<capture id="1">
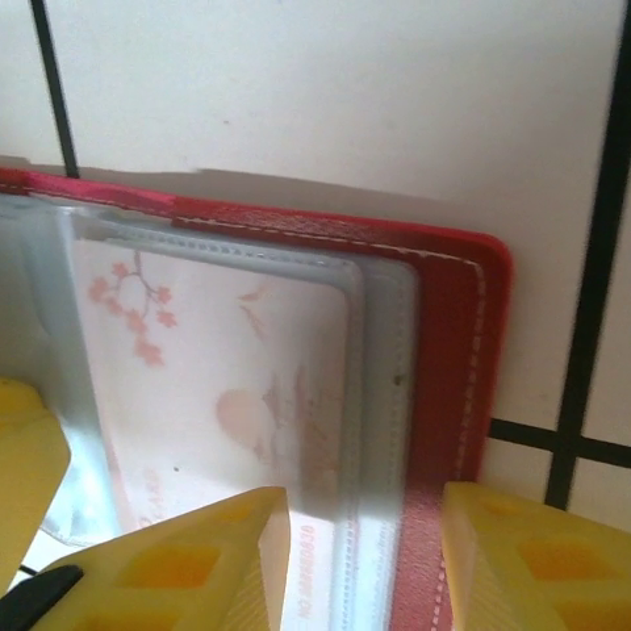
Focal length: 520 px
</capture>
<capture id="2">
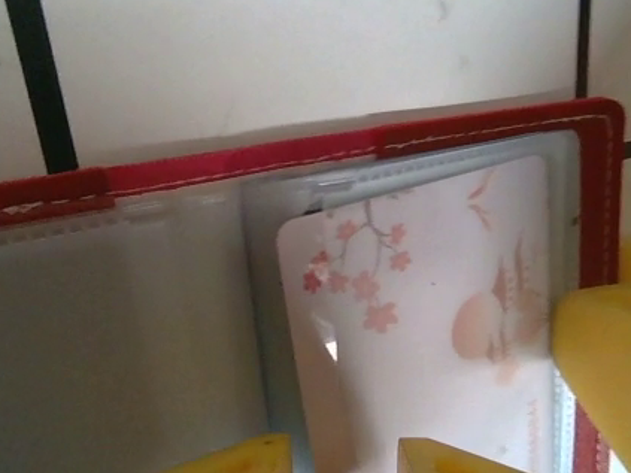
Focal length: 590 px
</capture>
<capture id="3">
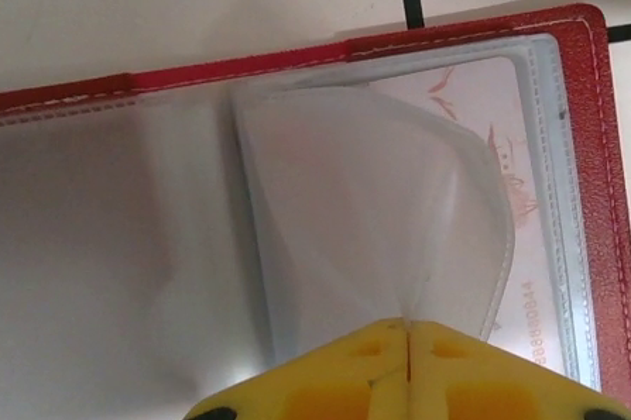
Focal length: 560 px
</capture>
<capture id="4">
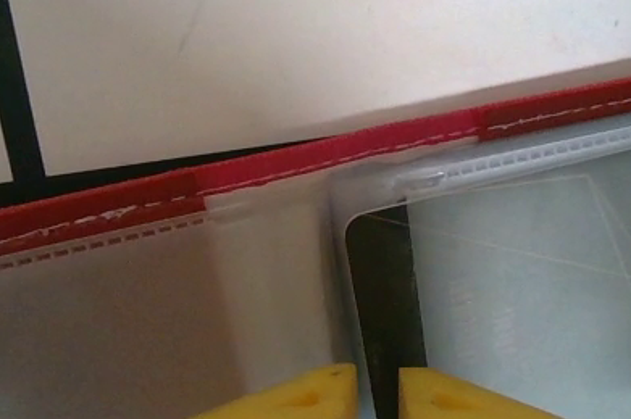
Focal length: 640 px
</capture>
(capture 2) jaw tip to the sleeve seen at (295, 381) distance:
16 millimetres
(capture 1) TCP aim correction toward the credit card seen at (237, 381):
24 millimetres left and 18 millimetres up
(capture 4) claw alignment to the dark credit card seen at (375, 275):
0 millimetres left and 15 millimetres up
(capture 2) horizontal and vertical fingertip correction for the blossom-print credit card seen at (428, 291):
14 millimetres right and 21 millimetres up
